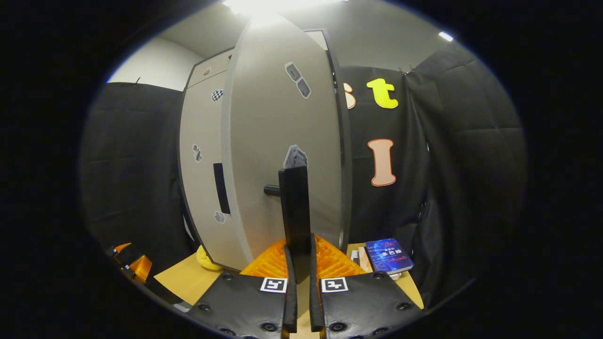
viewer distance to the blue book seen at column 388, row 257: 6.2 inches.
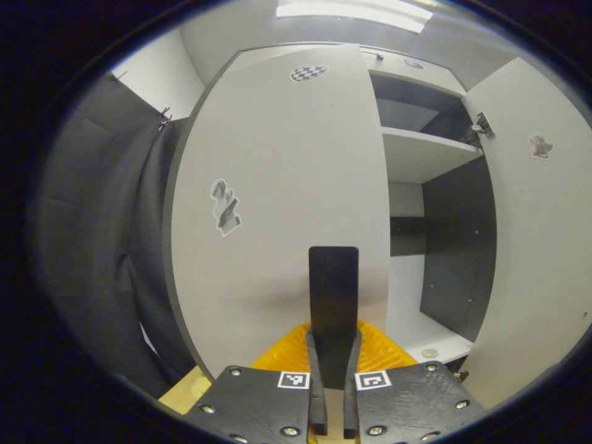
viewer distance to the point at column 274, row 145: 6.4 inches.
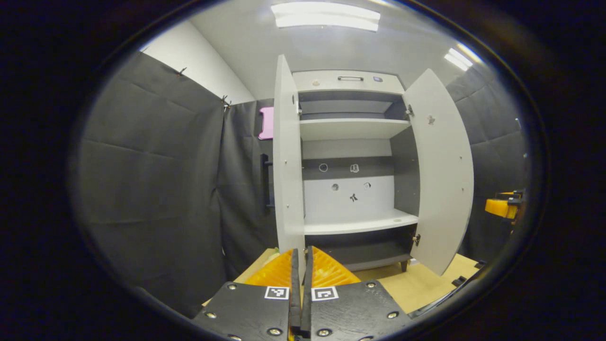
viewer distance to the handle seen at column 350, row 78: 20.6 inches.
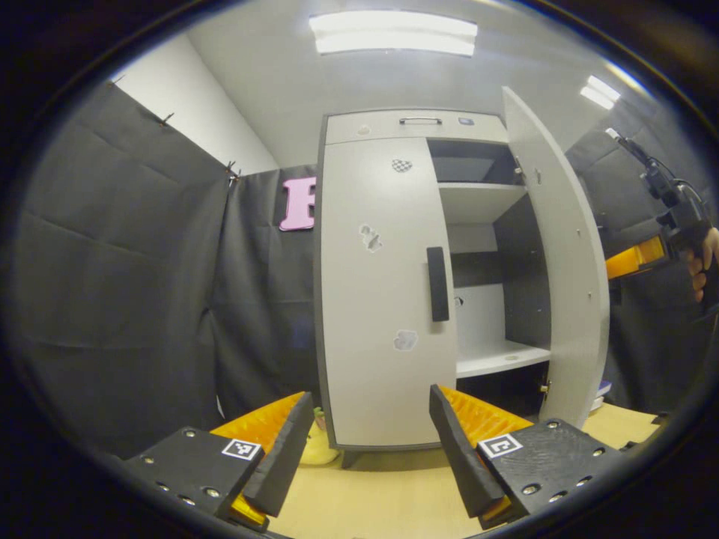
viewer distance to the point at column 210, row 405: 31.1 inches.
